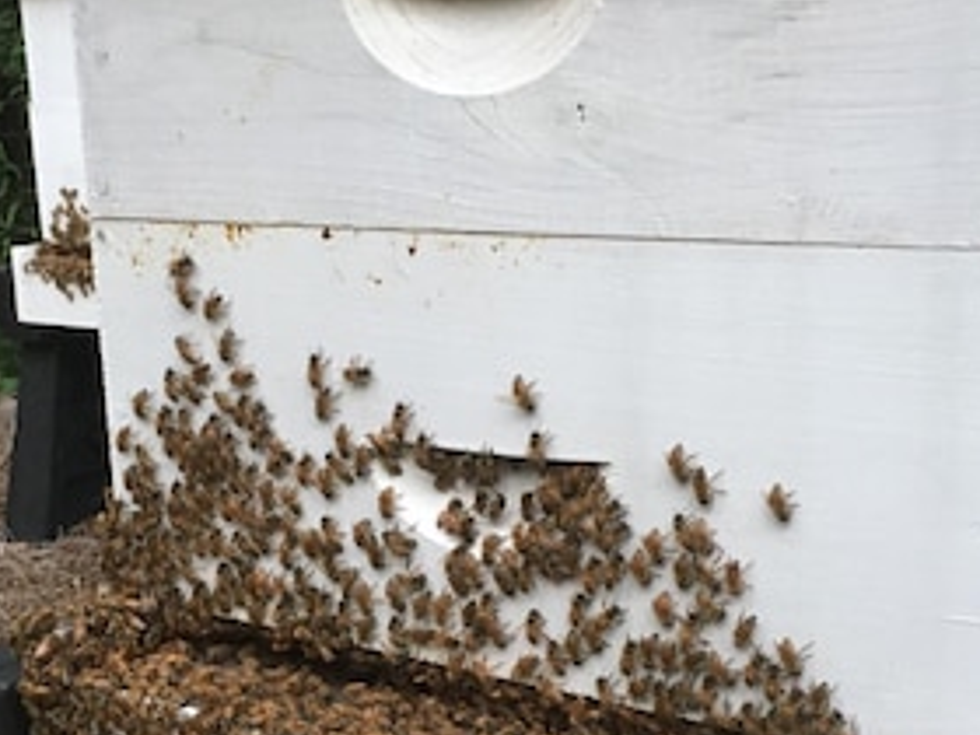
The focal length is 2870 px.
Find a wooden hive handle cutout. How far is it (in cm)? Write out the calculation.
Position in the image: (474, 26)
Edges: (355, 33), (596, 12)
Span in the image = √((596 - 355)² + (33 - 12)²) = 242 px
Real span ≈ 9.0 cm
Depth = focal length · real span / span in the image = 2870 · 9.0 / 242 = 106.7 cm
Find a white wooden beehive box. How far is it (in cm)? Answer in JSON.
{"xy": [47, 99], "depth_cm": 244.9}
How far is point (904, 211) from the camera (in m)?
0.971
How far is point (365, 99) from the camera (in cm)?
108.4
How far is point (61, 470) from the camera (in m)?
2.672
